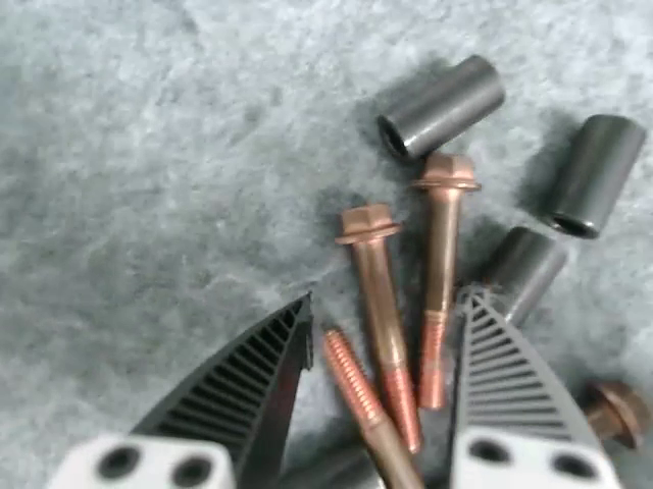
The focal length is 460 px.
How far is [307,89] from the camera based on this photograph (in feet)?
0.462

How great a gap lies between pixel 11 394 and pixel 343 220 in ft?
0.350

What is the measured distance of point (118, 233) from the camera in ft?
0.443

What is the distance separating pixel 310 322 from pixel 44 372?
0.078 m

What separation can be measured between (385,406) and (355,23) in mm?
117

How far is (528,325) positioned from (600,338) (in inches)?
0.90

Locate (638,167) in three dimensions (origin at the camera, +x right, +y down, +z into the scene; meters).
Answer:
(0.098, -0.025, 0.145)

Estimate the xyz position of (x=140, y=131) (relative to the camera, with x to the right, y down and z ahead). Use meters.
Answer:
(-0.055, -0.034, 0.137)

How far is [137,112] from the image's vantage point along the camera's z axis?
0.137 meters

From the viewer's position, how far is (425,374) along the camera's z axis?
13.4cm

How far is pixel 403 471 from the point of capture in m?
0.128

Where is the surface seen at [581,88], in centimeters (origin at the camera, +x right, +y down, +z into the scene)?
(8.0, -5.0, 14.6)

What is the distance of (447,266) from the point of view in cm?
13.2

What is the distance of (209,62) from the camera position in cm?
13.9

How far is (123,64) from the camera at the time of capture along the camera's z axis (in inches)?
5.42

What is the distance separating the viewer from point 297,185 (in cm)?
13.9

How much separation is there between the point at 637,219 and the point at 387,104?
86 millimetres
